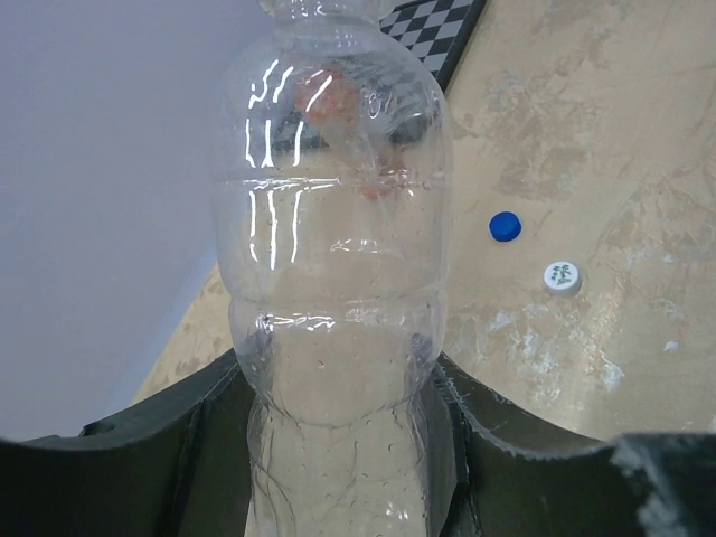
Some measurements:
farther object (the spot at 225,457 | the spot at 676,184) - The spot at 676,184
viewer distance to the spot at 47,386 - 22 in
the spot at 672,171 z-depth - 15 in
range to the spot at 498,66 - 23 in
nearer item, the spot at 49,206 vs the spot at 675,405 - The spot at 675,405
